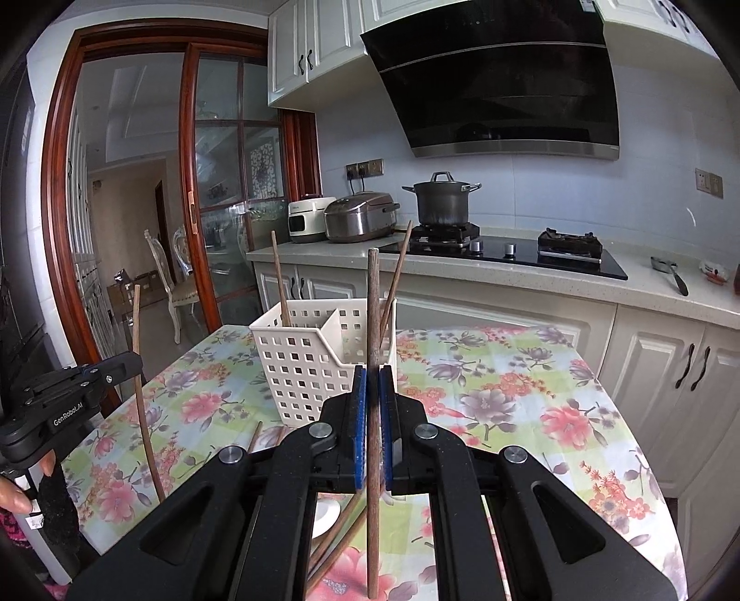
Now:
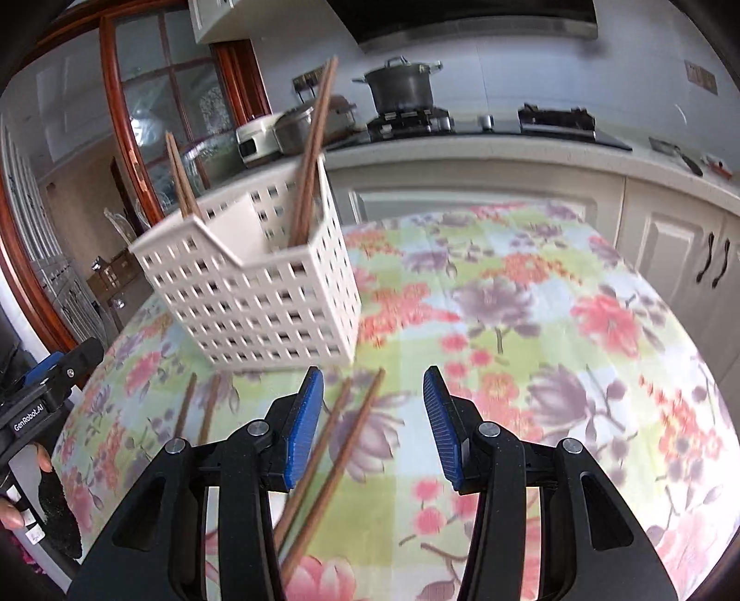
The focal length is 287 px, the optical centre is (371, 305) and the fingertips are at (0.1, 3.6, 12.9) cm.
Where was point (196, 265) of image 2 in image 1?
[305, 356]
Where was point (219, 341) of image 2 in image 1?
[297, 405]
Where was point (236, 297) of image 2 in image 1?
[327, 381]
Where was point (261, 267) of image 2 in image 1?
[352, 368]
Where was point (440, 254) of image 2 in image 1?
[455, 366]
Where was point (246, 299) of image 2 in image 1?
[333, 384]
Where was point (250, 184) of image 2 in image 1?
[340, 303]
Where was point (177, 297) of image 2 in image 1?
[278, 369]
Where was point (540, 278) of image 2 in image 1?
[524, 392]
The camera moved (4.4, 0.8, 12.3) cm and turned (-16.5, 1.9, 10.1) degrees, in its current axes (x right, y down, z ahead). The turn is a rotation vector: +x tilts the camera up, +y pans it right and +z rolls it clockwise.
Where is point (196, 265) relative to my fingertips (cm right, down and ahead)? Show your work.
In image 1: (305, 356)
Lens distortion: too large to triangulate
Depth ≈ 16.7 cm
Right of the camera ≈ -11.9 cm
Down from the camera ≈ -2.7 cm
Offset = (right, down, depth) - fingertips = (-11.9, -2.7, 16.7) - (0.1, 3.6, 12.9) = (-12.0, -6.3, 3.8) cm
Between the fingers? no
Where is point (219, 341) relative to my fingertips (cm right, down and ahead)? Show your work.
In image 1: (297, 405)
Lens distortion: too large to triangulate
Depth ≈ 21.7 cm
Right of the camera ≈ -12.9 cm
Down from the camera ≈ 3.0 cm
Offset = (right, down, depth) - fingertips = (-12.9, 3.0, 21.7) - (0.1, 3.6, 12.9) = (-13.0, -0.6, 8.8) cm
Between the fingers? no
